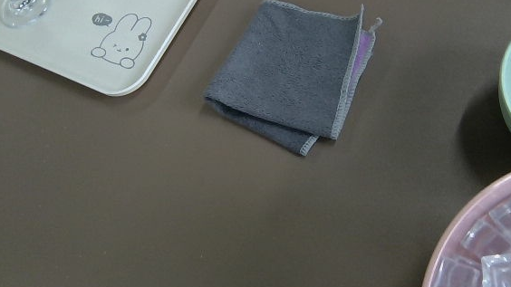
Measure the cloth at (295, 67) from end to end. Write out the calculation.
Physical size ≈ 13.4 cm
Opposite edges: (260, 134), (324, 13)
Size in pixels = sqrt((324 - 260)^2 + (134 - 13)^2) = 137 px
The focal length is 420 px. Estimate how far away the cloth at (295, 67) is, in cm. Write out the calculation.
Distance = focal length * physical size / size in pixels = 420 * 13.4 / 137 = 41.1 cm
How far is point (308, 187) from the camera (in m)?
0.34
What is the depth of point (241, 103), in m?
0.37
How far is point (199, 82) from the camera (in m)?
0.41
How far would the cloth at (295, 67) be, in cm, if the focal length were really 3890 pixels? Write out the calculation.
Distance = focal length * physical size / size in pixels = 3890 * 13.4 / 137 = 380.5 cm
